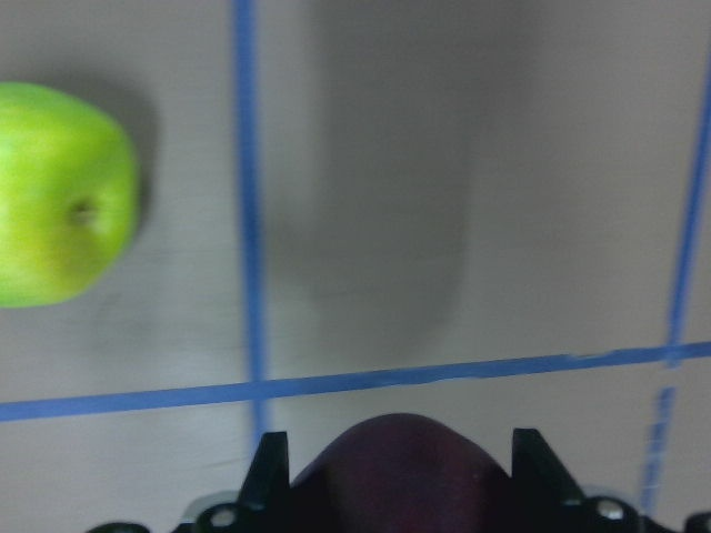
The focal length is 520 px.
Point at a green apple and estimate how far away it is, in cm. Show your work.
Position in the image: (68, 156)
Opposite edges: (69, 96), (69, 298)
Apparent size = 298 − 96 = 202 px
Actual size ≈ 7.7 cm
Depth = focal length × actual size / apparent size = 520 × 7.7 / 202 = 19.8 cm
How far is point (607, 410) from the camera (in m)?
0.31
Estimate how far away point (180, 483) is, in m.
0.28
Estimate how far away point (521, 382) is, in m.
0.29
